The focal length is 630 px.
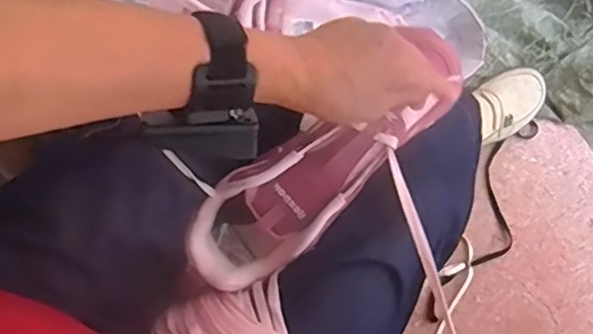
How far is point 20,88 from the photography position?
301 mm

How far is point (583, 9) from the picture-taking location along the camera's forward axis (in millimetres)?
961

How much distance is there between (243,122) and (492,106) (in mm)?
562

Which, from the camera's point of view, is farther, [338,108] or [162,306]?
[162,306]

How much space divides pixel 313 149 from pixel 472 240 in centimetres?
51.9

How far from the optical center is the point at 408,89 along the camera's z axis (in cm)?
40.8

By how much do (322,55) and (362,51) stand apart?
2.6 centimetres

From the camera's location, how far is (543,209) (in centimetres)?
92.6

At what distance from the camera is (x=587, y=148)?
3.094 feet

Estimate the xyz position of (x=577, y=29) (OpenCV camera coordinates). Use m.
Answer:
(0.434, -0.213, 0.949)

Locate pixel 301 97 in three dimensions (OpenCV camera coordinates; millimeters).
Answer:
(3, -41, 378)

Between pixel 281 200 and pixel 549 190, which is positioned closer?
pixel 281 200

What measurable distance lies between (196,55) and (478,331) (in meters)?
0.705

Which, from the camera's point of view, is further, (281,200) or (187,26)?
(281,200)

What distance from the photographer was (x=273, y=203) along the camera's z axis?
47.2 cm

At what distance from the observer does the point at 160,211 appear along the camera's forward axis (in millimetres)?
481

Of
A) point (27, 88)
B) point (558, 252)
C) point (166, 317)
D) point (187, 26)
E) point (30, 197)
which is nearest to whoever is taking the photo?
point (27, 88)

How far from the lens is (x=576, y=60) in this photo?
932mm

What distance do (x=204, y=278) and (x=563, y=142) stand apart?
670 mm

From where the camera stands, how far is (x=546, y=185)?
93.2 centimetres

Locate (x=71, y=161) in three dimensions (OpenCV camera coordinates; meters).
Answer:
(-0.160, -0.004, 0.462)

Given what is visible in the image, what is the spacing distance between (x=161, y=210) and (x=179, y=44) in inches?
7.19

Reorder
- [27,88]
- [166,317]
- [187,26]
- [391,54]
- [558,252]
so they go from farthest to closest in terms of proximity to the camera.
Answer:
[558,252], [166,317], [391,54], [187,26], [27,88]
